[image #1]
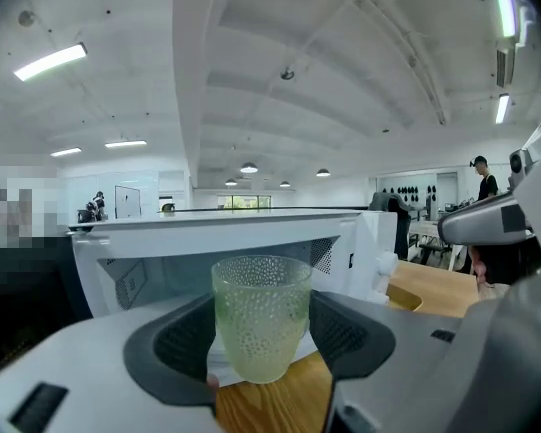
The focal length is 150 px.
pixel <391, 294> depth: 0.4 metres
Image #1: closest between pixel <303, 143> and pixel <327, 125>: pixel <327, 125>
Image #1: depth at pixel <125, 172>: 3.7 metres
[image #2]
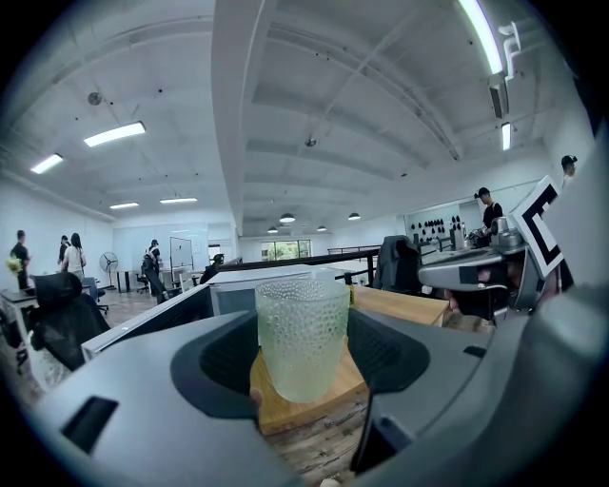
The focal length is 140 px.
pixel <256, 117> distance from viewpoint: 2.3 metres
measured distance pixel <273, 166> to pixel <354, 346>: 4.8 metres
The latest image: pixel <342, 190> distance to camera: 5.9 metres
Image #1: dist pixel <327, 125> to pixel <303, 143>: 1.2 metres
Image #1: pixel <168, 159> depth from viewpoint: 4.6 metres
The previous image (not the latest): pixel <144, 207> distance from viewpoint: 4.2 metres
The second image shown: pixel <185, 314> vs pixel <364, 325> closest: pixel <364, 325>
